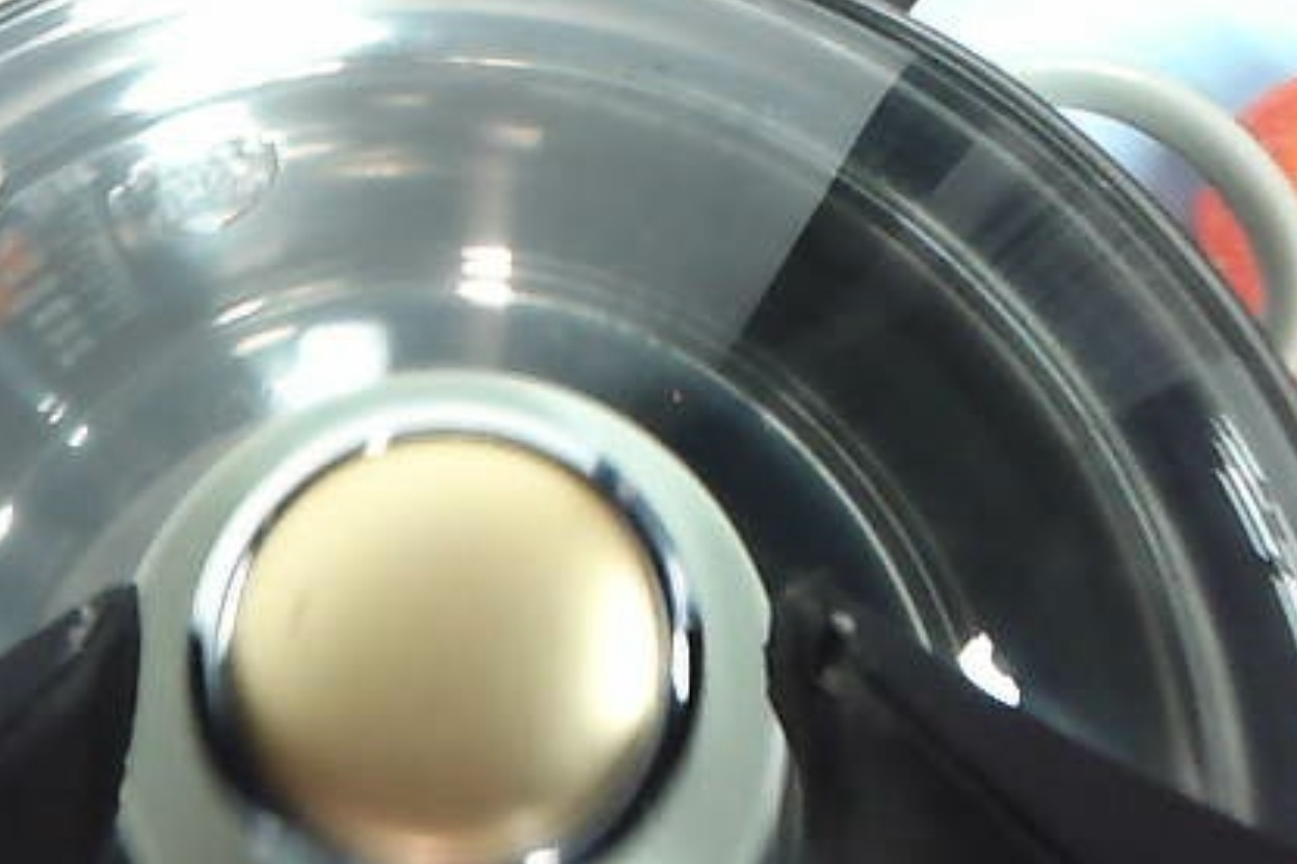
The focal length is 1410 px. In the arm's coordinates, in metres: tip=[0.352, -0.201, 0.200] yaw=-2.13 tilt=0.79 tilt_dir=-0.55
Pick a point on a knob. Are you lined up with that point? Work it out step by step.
Knob: at (444, 637)
Spot straight below the gripper: (459, 628)
Error right in the picture: about -0.001 m
Error up in the picture: about -0.003 m
Picture right, in the arm's axes = (cos(yaw), sin(yaw)) = (cos(-2.13), sin(-2.13)) = (-0.531, -0.848)
Picture up, in the arm's axes = (-sin(yaw), cos(yaw)) = (0.848, -0.531)
Move = error right * picture right + error up * picture up = -0.001 * (-0.531, -0.848) + (-0.003) * (0.848, -0.531) = (-0.002, 0.002) m
Goal = tip + move = (0.352, -0.201) + (-0.002, 0.002) = (0.350, -0.199) m
Distance to move = sqrt((-0.002)^2 + 0.002^2) = 0.003 m
Lined up (within 0.02 m)? 0.003 < 0.02, so yes
